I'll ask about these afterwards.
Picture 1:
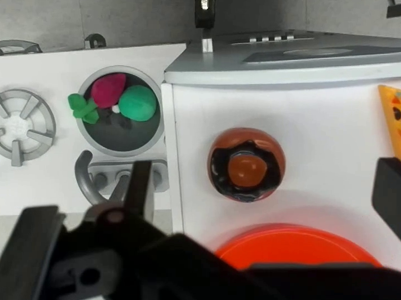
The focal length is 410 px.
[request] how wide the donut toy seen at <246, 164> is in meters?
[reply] 0.06 metres
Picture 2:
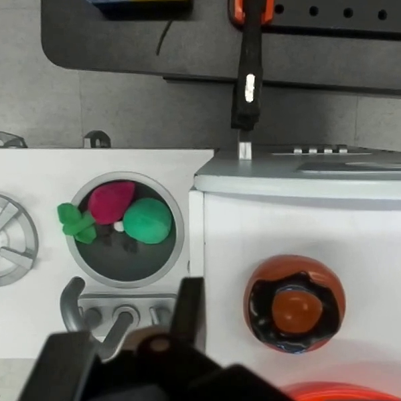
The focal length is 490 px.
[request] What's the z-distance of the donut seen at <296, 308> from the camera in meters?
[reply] 0.28 metres
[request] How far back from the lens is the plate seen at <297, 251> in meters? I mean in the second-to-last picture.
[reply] 0.34 metres
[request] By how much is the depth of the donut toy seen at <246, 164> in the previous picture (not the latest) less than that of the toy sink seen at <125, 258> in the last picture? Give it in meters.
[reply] 0.41 metres
